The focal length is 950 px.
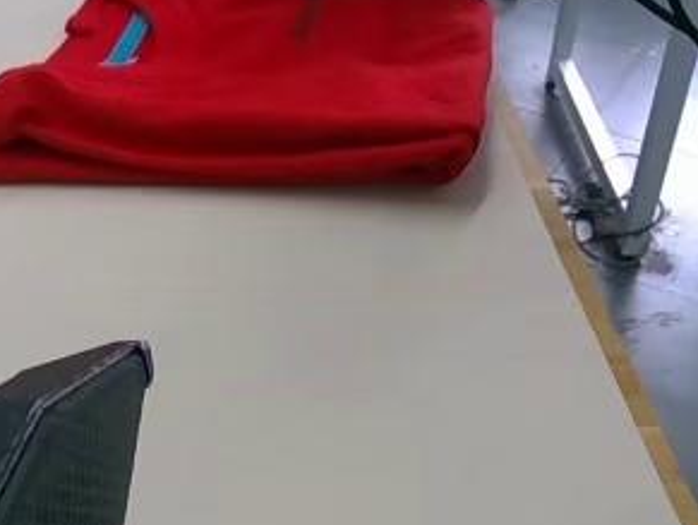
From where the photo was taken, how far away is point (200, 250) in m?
0.357

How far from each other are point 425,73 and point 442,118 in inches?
1.89

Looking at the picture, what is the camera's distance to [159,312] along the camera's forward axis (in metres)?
0.326

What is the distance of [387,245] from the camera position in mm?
362

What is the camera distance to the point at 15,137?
40.4cm

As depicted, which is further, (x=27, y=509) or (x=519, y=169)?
(x=519, y=169)

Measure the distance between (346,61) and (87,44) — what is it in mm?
132

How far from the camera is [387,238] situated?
14.35 inches

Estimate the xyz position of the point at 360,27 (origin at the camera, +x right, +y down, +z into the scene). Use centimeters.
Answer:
(0.6, -11.4, 46.1)

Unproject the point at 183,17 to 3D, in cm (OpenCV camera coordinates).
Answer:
(-8.1, -12.0, 46.8)

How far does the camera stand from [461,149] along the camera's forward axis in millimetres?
382

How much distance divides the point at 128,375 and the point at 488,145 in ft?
1.130

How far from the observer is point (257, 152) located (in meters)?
0.396

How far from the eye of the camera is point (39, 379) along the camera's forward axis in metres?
0.084

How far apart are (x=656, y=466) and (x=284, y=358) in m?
0.120

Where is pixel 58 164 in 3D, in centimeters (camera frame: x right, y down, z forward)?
(-12.1, -4.1, 39.8)

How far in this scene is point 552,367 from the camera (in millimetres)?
308

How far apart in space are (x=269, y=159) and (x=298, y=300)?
8.0 cm

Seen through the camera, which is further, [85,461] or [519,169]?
[519,169]

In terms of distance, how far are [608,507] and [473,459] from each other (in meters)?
0.040
